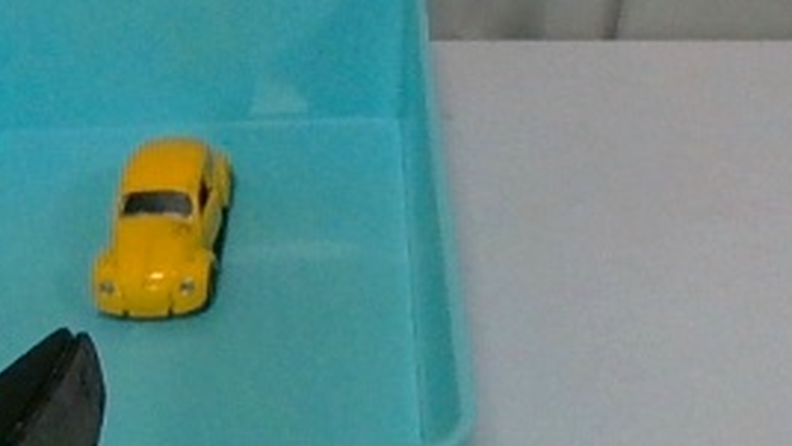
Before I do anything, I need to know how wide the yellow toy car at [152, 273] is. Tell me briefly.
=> For the yellow toy car at [152, 273], the width is 4.2 centimeters.
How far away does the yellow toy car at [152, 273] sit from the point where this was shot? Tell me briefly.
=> The depth of the yellow toy car at [152, 273] is 45.8 centimeters.
